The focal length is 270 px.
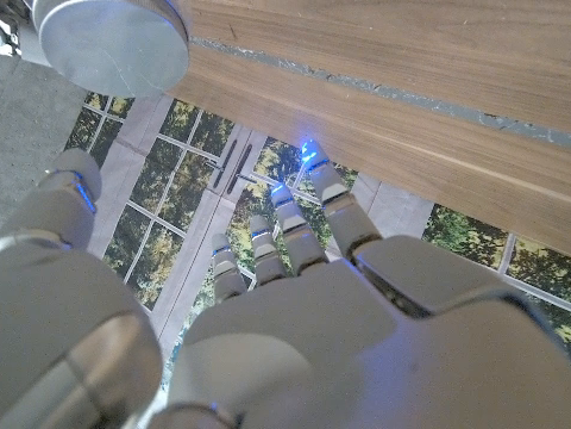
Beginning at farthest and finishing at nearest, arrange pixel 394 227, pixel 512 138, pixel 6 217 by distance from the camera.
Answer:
pixel 6 217, pixel 394 227, pixel 512 138

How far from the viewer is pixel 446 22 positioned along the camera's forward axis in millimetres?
216

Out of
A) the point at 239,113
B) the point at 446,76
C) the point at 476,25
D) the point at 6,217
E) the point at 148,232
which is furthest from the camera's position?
the point at 6,217

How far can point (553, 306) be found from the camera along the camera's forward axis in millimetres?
454

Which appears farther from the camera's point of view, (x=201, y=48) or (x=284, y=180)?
(x=284, y=180)

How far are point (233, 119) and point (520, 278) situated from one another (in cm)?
63.3

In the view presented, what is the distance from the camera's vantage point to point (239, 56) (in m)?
0.393

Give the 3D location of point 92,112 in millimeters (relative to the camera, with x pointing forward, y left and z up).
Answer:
(849, 653, 314)

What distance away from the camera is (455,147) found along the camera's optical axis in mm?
345

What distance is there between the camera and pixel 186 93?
2.150ft

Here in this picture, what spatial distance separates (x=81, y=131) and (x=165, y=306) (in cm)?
64.9

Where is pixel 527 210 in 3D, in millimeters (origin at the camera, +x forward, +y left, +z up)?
(394, -327, 4)

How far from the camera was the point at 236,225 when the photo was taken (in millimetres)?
618

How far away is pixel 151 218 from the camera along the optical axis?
69.0cm

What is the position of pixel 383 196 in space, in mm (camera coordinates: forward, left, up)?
(554, -193, 33)

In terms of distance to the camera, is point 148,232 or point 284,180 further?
point 148,232

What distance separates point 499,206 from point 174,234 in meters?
0.647

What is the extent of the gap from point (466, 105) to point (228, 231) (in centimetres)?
48.0

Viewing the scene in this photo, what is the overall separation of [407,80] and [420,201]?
0.304m

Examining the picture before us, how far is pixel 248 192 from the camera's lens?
0.628 m

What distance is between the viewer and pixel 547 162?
29.6cm

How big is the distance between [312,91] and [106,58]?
0.880 feet

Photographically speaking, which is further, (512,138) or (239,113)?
(239,113)
